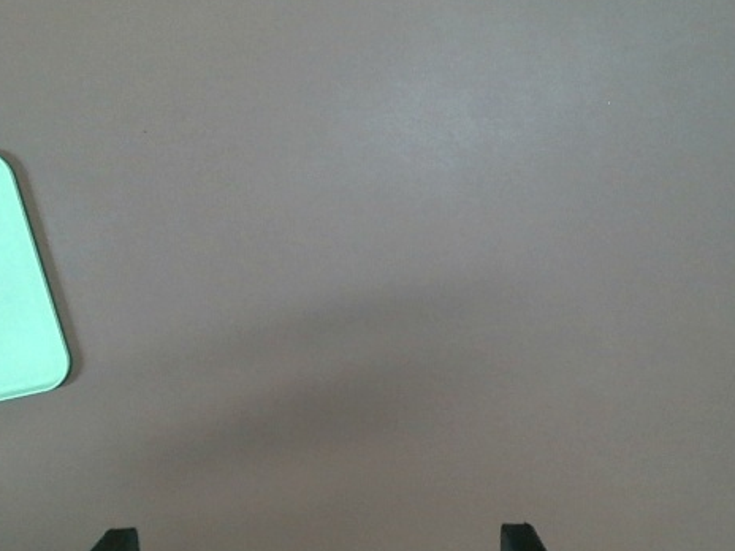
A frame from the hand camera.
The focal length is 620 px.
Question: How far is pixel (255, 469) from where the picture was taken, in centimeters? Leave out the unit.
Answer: 67.7

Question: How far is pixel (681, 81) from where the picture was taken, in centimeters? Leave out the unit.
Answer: 60.6

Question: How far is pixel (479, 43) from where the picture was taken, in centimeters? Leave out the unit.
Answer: 61.0

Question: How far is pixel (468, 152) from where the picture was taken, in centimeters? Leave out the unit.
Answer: 62.4

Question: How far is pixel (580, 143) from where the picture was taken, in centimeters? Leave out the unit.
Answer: 61.8

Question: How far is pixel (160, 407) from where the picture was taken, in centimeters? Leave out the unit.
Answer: 67.3

